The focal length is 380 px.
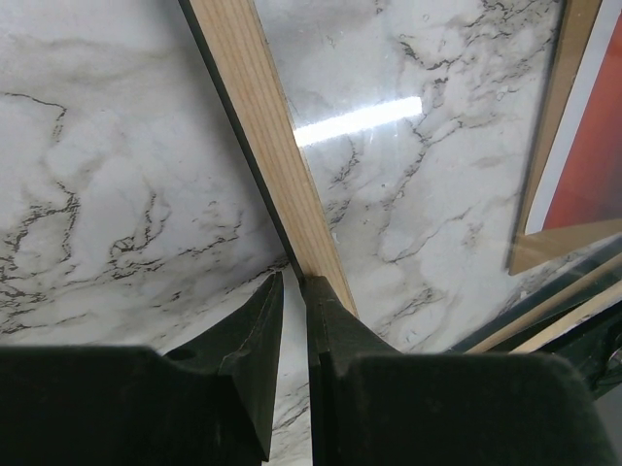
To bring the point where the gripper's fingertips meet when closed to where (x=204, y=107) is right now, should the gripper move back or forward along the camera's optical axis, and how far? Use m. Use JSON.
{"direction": "back", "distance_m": 0.024}

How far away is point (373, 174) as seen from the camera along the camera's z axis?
165 millimetres

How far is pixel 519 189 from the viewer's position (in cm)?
20.9

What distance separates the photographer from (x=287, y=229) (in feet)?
0.462

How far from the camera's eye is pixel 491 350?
0.269 metres

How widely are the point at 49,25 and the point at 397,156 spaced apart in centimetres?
12.8

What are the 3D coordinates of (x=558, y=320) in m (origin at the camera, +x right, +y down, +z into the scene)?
(0.185, 0.063, 0.285)

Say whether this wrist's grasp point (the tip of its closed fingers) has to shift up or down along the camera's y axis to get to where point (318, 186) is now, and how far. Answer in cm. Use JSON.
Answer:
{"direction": "up", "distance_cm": 4.0}

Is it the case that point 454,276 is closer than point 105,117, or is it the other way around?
point 105,117

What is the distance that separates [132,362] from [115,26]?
11.0 cm

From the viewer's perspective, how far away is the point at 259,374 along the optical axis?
75mm

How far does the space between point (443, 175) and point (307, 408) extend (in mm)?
147

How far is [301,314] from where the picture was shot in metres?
0.182

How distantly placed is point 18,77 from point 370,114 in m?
0.114

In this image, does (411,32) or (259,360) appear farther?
(411,32)

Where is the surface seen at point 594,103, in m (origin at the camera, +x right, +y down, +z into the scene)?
(0.147, -0.070, 0.197)

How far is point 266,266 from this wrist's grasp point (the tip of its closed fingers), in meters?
0.020

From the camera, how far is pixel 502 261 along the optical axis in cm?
23.2

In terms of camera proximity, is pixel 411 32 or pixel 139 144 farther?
pixel 411 32

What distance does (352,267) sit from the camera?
18.3cm

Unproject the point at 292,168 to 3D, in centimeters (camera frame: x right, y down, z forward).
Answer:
(-0.8, -2.4, 13.3)

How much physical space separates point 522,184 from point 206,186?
170mm

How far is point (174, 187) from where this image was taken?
13.2cm

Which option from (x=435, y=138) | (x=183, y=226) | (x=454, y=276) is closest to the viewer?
(x=183, y=226)

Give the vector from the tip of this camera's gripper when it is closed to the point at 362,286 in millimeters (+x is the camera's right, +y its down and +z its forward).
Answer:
(31, 6, 42)

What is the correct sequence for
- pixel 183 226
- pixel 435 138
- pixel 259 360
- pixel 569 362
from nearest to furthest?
1. pixel 259 360
2. pixel 183 226
3. pixel 435 138
4. pixel 569 362

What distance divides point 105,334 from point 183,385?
12.8 cm
